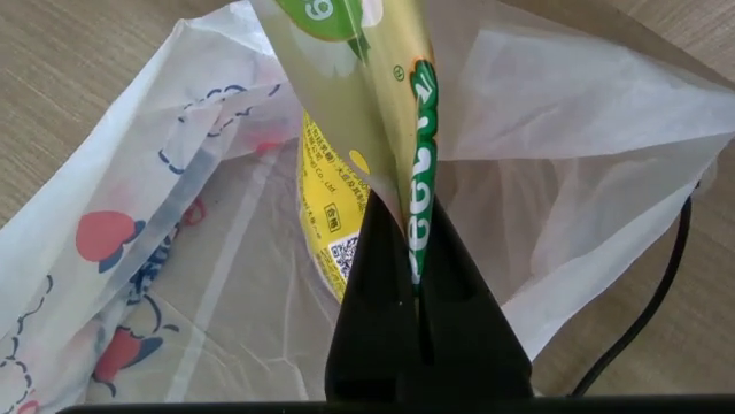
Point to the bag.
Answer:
(172, 207)

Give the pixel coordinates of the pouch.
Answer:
(357,137)

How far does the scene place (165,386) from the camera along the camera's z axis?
20.0 centimetres
